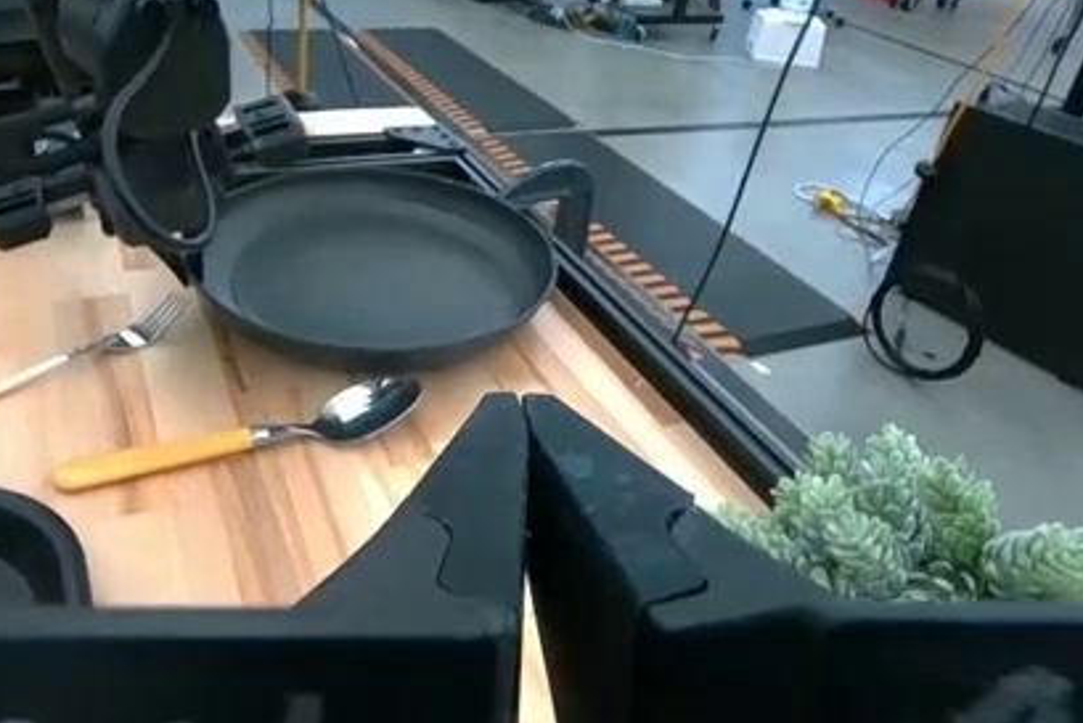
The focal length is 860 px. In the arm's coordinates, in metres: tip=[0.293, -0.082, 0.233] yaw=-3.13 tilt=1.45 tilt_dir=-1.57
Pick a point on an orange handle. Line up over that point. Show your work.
Orange handle: pixel (101, 470)
Where the gripper would land: below the picture
Offset right in the picture ~ -0.160 m
Offset up in the picture ~ 0.242 m
Picture right, in the arm's axes = (cos(yaw), sin(yaw)) = (cos(-3.13), sin(-3.13)) = (-1.000, -0.012)
Picture up, in the arm's axes = (-sin(yaw), cos(yaw)) = (0.012, -1.000)
Move = offset right * picture right + offset up * picture up = -0.160 * (-1.000, -0.012) + 0.242 * (0.012, -1.000) = (0.163, -0.240) m
Goal = tip + move = (0.293, -0.082) + (0.163, -0.240) = (0.456, -0.322) m
Length of the move = sqrt(0.163**2 + (-0.240)**2) = 0.290 m
Lined up to begin with (within 0.02 m)? 0.290 >= 0.02, so no
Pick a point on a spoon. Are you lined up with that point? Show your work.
Spoon: pixel (374, 403)
Where the gripper would land: below the picture
Offset right in the picture ~ -0.030 m
Offset up in the picture ~ 0.300 m
Picture right, in the arm's axes = (cos(yaw), sin(yaw)) = (cos(-3.13), sin(-3.13)) = (-1.000, -0.012)
Picture up, in the arm's axes = (-sin(yaw), cos(yaw)) = (0.012, -1.000)
Move = offset right * picture right + offset up * picture up = -0.030 * (-1.000, -0.012) + 0.300 * (0.012, -1.000) = (0.034, -0.300) m
Goal = tip + move = (0.293, -0.082) + (0.034, -0.300) = (0.327, -0.382) m
Length of the move = sqrt(0.034**2 + (-0.300)**2) = 0.302 m
Lined up (within 0.02 m)? 0.302 >= 0.02, so no
